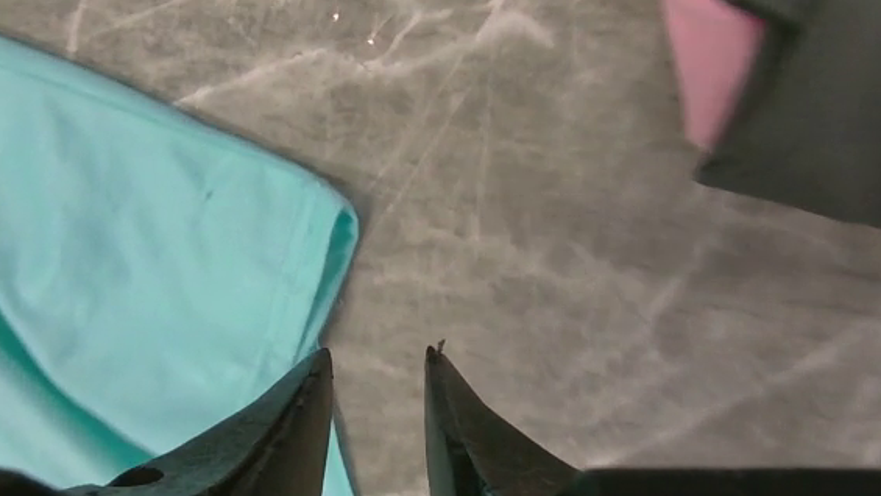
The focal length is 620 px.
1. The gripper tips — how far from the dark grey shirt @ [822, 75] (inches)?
5.0 in.
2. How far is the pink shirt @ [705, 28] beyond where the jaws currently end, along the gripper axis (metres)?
0.082 m.
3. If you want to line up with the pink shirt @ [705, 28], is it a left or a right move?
Right.
